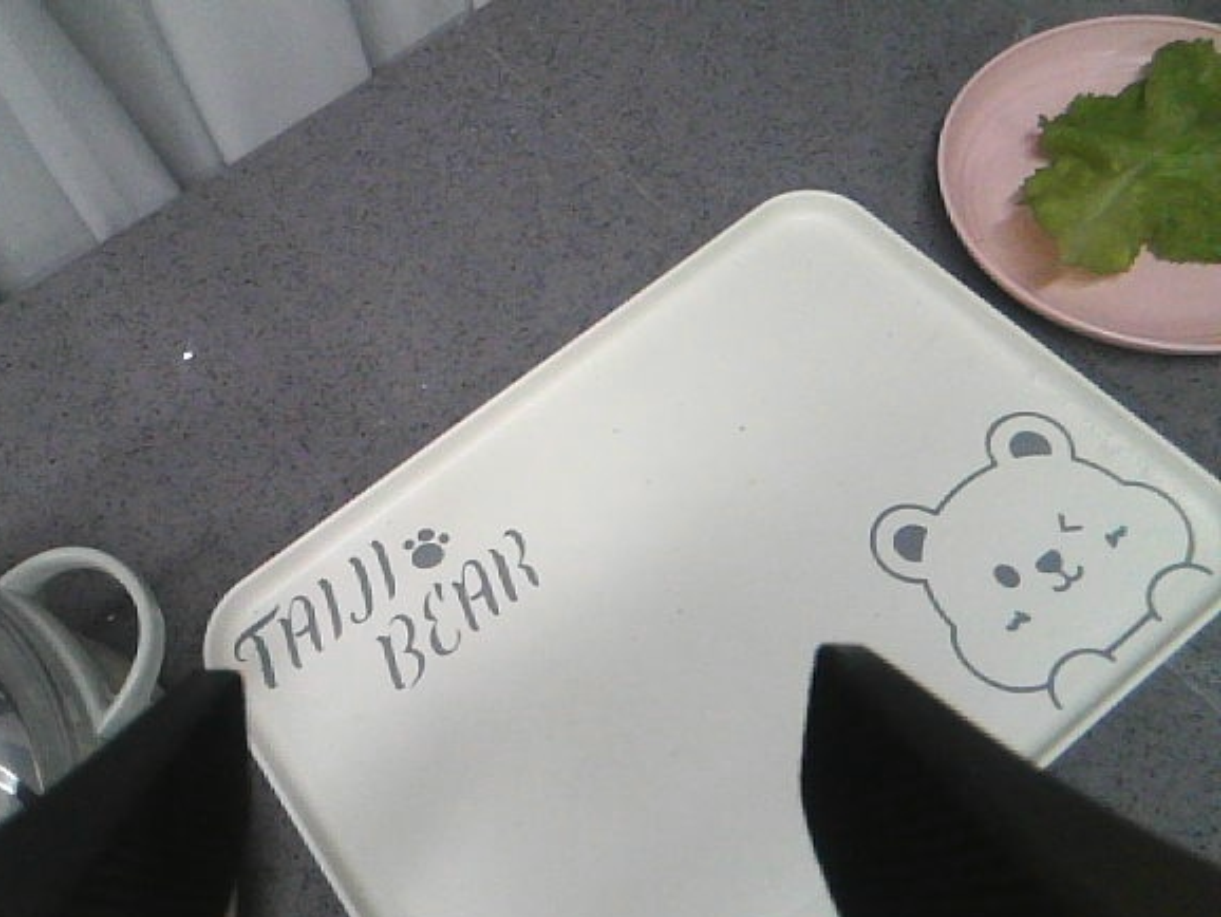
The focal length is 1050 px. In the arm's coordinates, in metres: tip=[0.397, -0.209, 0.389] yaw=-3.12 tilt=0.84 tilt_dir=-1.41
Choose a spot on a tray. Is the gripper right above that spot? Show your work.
Tray: at (524, 670)
Where the gripper would land: (621, 894)
Gap right in the picture ≈ -0.037 m
Gap up in the picture ≈ 0.088 m
Picture right, in the arm's axes = (cos(yaw), sin(yaw)) = (cos(-3.12), sin(-3.12)) = (-1.000, -0.022)
Picture up, in the arm's axes = (-sin(yaw), cos(yaw)) = (0.022, -1.000)
Move = gap right * picture right + gap up * picture up = -0.037 * (-1.000, -0.022) + 0.088 * (0.022, -1.000) = (0.039, -0.087) m
New position = tip + move = (0.397, -0.209) + (0.039, -0.087) = (0.436, -0.296) m
Length of the move = sqrt(0.039^2 + (-0.087)^2) = 0.095 m
Lined up (within 0.02 m)? 0.095 >= 0.02, so no
